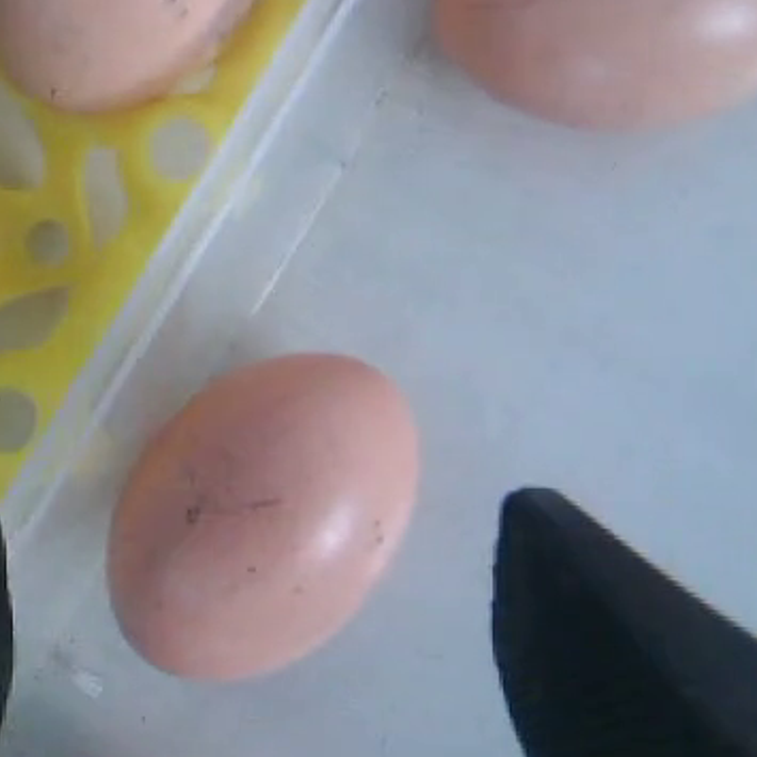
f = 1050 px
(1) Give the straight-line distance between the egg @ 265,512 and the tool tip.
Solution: Around 0.036 m
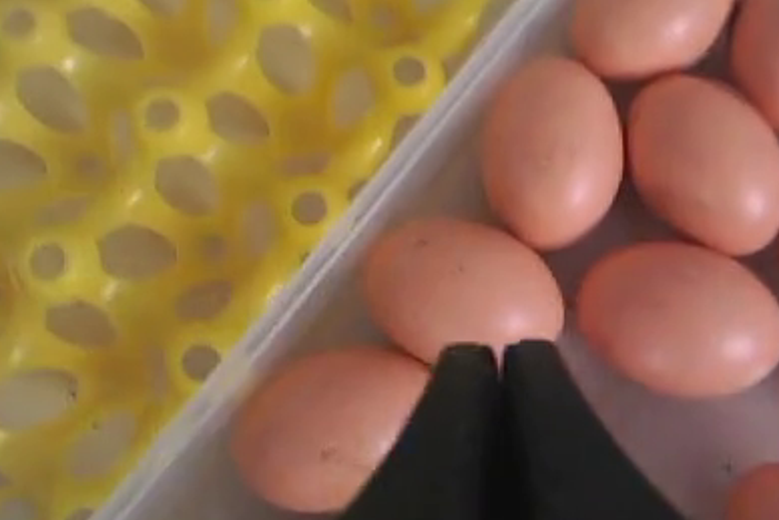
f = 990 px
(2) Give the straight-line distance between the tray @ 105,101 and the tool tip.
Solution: Around 0.207 m
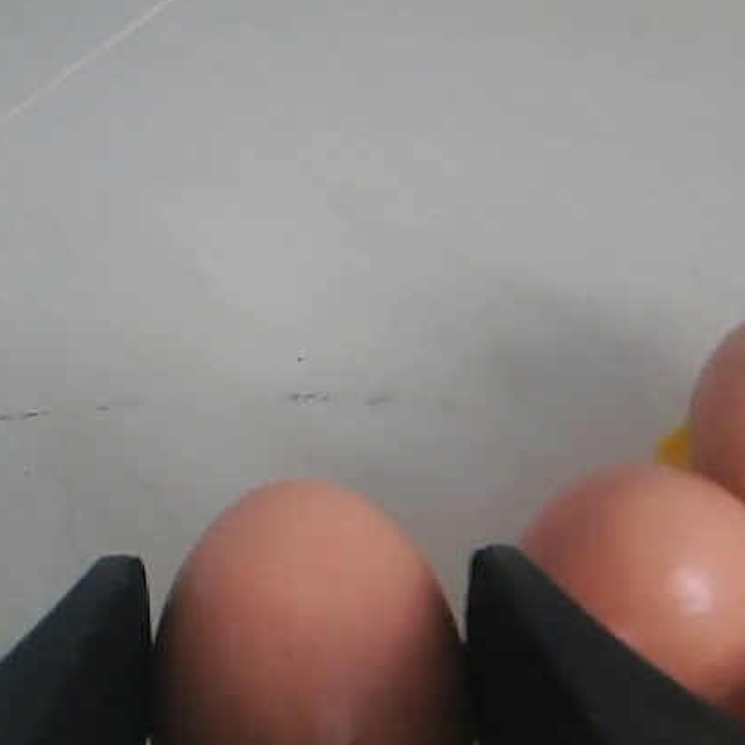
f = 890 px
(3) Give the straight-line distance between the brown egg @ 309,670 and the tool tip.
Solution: Around 0.019 m
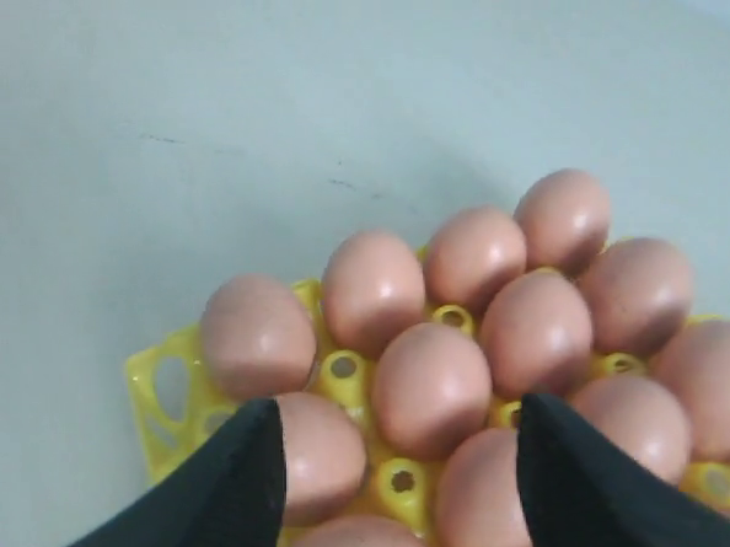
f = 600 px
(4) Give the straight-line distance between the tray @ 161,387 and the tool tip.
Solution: Around 0.172 m
